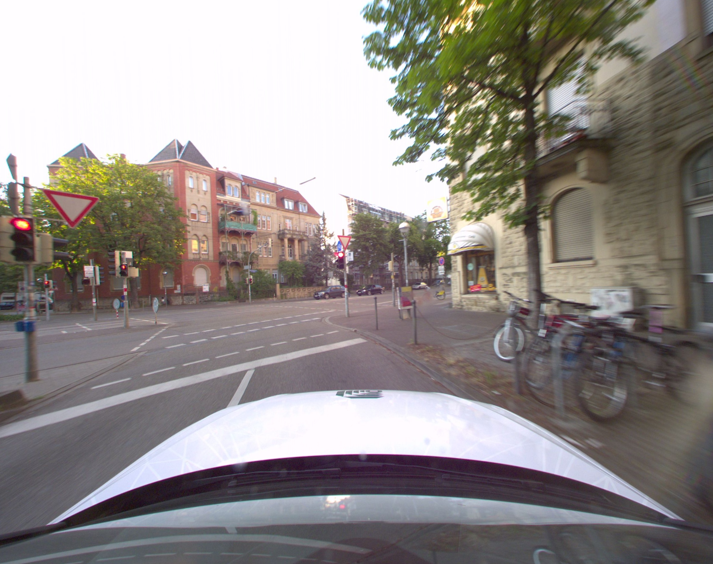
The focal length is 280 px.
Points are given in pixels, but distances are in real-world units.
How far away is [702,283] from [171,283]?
131ft

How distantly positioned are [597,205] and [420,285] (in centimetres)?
4971

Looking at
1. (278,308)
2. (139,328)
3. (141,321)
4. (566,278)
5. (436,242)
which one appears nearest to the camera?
(566,278)

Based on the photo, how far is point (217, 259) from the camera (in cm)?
3603

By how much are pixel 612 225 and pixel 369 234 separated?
3705cm

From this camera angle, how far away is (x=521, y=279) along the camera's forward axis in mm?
9457

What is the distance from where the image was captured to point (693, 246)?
225 inches

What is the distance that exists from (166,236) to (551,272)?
104ft

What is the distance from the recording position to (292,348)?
7046 mm

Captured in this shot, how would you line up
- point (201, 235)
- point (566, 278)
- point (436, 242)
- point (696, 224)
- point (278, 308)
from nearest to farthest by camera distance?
point (696, 224) < point (566, 278) < point (278, 308) < point (201, 235) < point (436, 242)

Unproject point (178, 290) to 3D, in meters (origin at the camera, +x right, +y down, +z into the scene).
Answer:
(-20.91, 1.04, 32.89)

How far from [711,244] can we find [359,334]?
789 centimetres

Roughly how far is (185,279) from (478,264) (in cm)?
3241

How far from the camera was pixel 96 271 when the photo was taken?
17160 mm

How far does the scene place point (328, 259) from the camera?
4236cm

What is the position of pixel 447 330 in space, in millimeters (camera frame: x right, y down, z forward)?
(2509, 1330, 7808)

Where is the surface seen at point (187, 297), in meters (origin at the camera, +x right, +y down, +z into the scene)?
(-19.52, 1.73, 32.45)

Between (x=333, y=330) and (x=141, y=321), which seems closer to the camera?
(x=333, y=330)

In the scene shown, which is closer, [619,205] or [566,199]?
[619,205]

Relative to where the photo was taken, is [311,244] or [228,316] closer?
[228,316]

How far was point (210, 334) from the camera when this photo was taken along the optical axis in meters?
10.1

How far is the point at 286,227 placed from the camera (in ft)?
149

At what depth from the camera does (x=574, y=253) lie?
801cm
